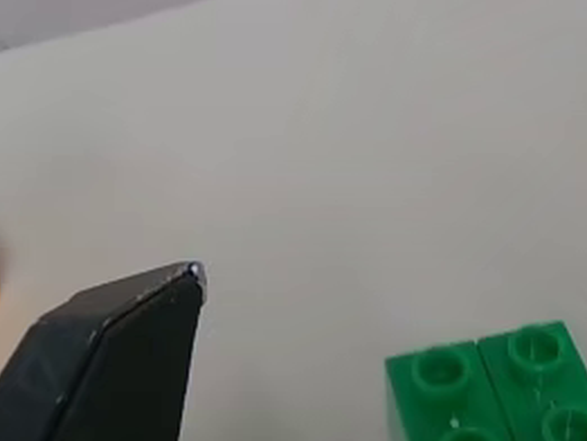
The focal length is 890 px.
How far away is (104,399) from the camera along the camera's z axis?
0.076 m

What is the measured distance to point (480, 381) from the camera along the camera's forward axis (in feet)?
0.442

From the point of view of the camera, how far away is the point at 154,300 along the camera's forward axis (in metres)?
0.090

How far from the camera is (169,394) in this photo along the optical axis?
9.3 centimetres

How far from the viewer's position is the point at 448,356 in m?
0.137

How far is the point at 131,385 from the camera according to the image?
8.2 cm

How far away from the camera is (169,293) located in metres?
0.094

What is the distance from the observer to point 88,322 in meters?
0.081
